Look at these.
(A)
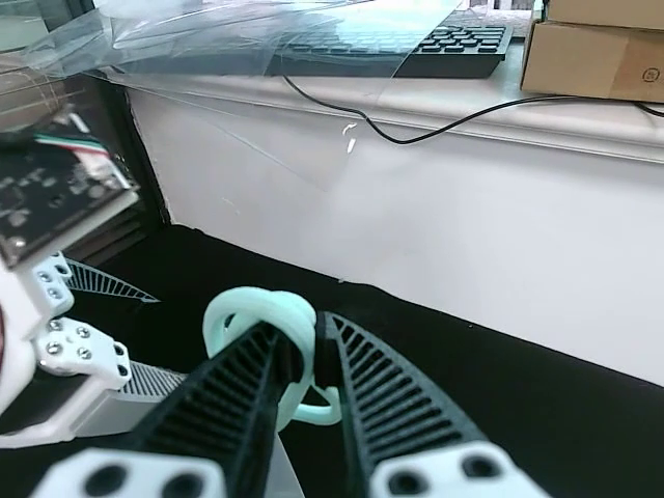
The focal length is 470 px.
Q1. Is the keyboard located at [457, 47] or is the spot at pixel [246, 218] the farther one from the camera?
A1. the spot at pixel [246, 218]

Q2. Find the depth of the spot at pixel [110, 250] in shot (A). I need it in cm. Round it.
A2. 78 centimetres

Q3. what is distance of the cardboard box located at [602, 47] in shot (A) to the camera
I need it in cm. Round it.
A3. 30 centimetres

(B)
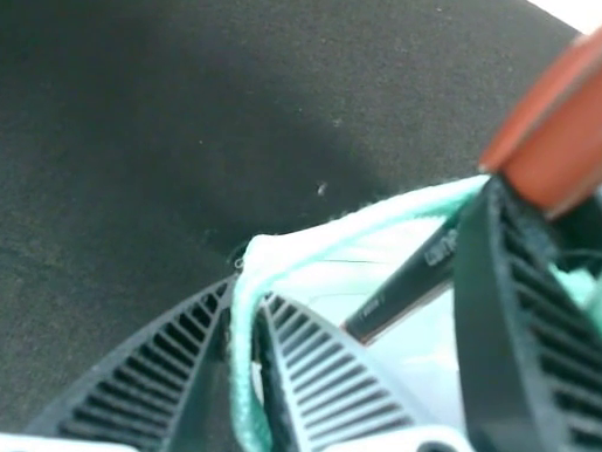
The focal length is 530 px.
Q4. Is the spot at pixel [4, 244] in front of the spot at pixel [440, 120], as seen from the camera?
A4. yes

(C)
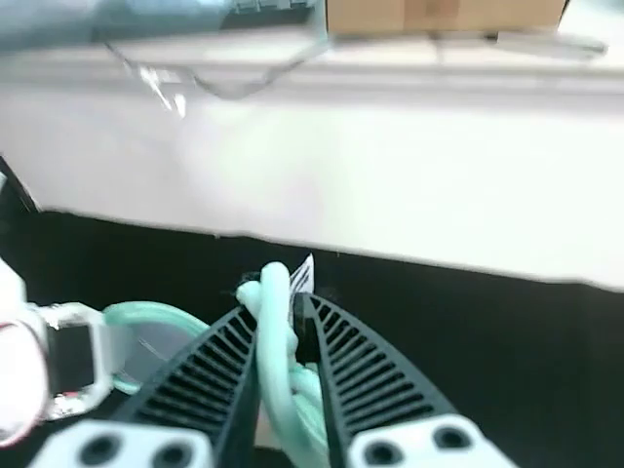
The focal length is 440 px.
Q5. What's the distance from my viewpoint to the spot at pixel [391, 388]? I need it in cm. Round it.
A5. 9 centimetres

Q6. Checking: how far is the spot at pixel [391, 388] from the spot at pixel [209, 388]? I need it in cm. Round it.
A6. 4 centimetres

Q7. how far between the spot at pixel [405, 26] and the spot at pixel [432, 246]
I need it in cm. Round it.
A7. 26 centimetres

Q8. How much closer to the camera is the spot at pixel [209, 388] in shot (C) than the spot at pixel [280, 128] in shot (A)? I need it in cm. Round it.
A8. 44 centimetres

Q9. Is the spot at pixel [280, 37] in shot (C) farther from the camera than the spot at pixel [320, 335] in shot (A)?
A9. yes

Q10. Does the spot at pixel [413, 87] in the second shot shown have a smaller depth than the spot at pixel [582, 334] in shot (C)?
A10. yes

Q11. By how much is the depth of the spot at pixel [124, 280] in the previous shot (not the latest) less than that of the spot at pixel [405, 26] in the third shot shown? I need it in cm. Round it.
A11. 9 centimetres

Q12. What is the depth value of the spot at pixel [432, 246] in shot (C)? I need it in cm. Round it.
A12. 52 centimetres

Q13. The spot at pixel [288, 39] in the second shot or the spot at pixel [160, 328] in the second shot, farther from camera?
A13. the spot at pixel [288, 39] in the second shot

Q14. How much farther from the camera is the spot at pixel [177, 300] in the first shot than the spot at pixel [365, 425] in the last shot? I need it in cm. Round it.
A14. 59 centimetres

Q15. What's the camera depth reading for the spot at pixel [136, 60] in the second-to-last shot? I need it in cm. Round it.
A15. 24 centimetres

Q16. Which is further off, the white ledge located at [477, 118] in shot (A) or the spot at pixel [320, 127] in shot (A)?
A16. the spot at pixel [320, 127] in shot (A)

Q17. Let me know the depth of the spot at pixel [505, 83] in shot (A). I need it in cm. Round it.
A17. 38 centimetres

